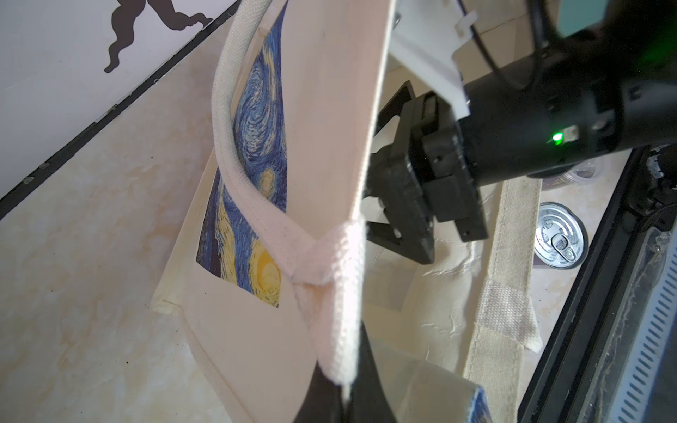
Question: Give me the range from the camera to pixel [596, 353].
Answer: I'd say 31.6 cm.

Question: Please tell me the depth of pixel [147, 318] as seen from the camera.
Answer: Somewhere near 30.9 cm.

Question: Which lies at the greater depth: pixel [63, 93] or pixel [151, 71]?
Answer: Pixel [151, 71].

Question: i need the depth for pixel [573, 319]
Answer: I'd say 32.8 cm.

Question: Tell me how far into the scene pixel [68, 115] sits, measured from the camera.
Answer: Roughly 36.1 cm.

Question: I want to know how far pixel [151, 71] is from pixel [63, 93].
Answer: I get 12.3 cm.

